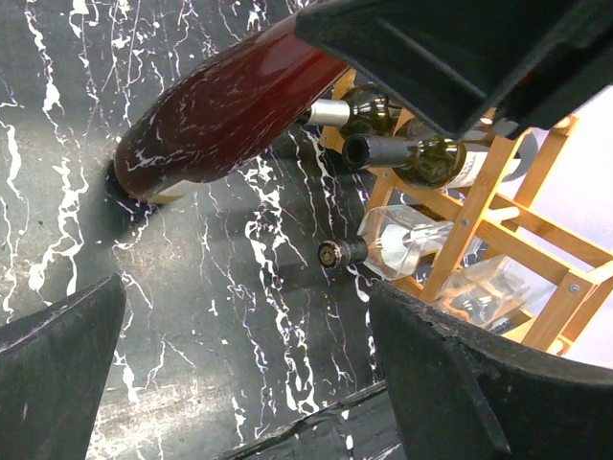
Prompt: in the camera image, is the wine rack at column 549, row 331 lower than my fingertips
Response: yes

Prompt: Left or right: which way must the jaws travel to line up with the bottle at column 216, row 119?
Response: left

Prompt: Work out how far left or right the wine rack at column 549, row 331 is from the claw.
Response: 26.3 cm right

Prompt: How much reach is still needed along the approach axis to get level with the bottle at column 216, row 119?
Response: 13.1 cm

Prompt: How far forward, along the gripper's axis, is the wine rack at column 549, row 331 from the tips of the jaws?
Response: 8.1 cm

